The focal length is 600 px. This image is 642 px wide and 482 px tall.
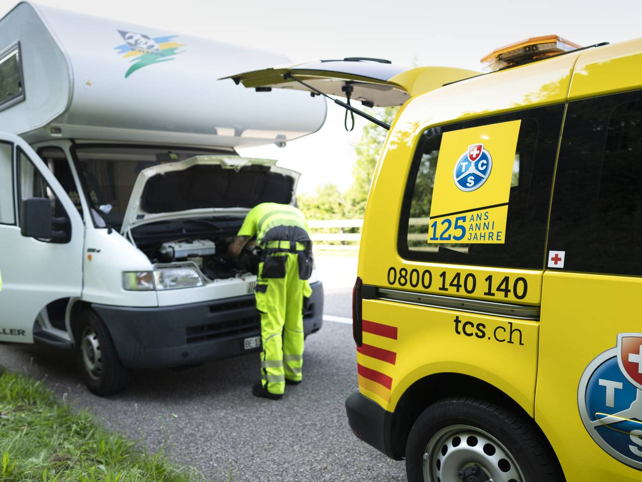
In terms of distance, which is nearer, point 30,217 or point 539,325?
point 539,325

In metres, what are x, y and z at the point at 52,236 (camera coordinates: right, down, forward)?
(-2.16, -0.03, 4.96)

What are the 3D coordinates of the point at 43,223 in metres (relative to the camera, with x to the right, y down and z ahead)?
(-2.08, -0.13, 4.60)

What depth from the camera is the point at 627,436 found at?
6.36 feet

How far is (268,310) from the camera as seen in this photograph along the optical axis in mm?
4779

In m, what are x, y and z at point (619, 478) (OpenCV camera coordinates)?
(0.99, 0.79, 1.98)

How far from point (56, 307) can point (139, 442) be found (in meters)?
2.15

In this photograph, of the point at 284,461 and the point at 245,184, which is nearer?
the point at 284,461

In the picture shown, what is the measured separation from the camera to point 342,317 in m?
7.54

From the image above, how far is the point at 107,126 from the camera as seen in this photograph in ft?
16.2

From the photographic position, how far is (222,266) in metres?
5.62

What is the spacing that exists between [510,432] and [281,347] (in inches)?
108

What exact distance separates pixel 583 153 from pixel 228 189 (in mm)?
3930

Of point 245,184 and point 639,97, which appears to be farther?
point 245,184

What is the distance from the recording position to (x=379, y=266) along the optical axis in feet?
9.20

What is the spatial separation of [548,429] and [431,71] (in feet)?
5.70

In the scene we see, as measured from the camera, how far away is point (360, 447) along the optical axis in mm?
3783

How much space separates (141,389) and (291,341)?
1310 mm

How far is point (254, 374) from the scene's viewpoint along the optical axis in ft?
17.9

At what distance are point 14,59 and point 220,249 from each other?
235cm

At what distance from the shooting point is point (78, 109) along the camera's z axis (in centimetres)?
461

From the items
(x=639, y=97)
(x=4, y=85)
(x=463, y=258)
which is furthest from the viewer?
(x=4, y=85)

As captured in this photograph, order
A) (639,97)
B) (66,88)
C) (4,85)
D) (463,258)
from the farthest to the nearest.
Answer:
1. (4,85)
2. (66,88)
3. (463,258)
4. (639,97)
